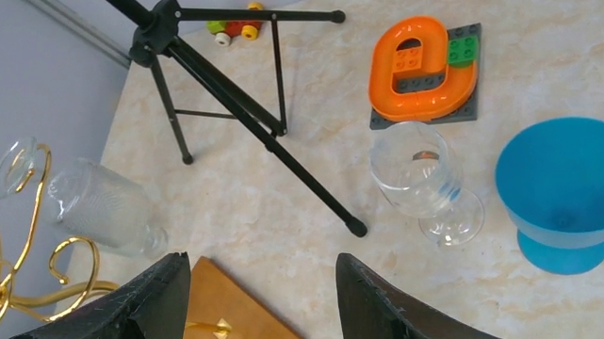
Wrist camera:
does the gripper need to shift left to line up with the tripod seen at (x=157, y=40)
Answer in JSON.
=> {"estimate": true}
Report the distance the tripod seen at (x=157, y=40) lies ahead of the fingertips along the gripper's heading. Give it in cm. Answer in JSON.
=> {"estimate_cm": 29.9}
